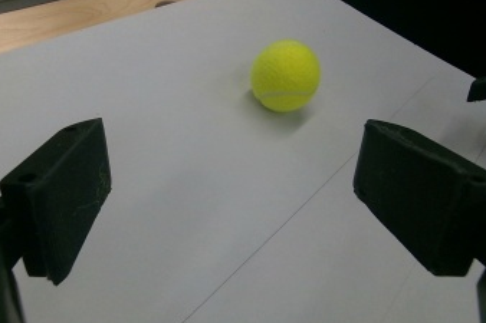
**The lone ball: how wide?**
My estimate is 6.3 centimeters.

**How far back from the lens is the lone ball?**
Roughly 27.6 centimeters.

